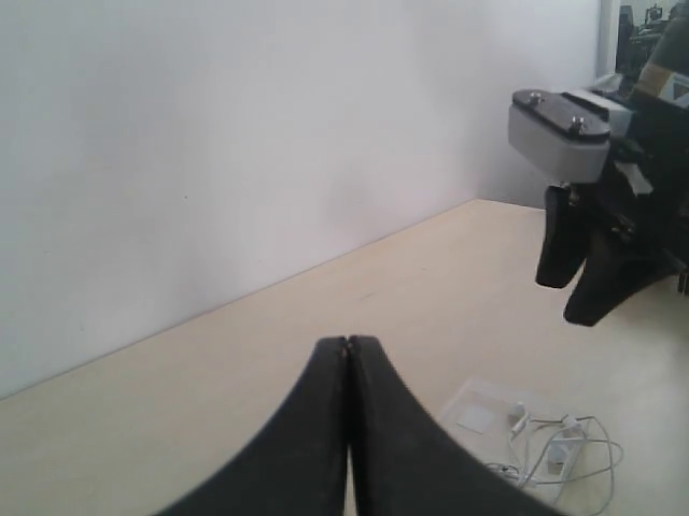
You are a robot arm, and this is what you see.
| pixel (356,296) camera range | 0.743 metres |
| pixel (273,216) range from camera | 0.783 metres |
| pixel (588,38) camera depth | 1.310 metres |
| pixel (23,428) camera range | 0.522 metres |
| pixel (273,216) to pixel (113,18) straight line | 0.326 metres |
| pixel (233,356) / pixel (588,38) distance | 1.183 metres |
| pixel (113,18) depth from viewpoint | 0.574 metres |
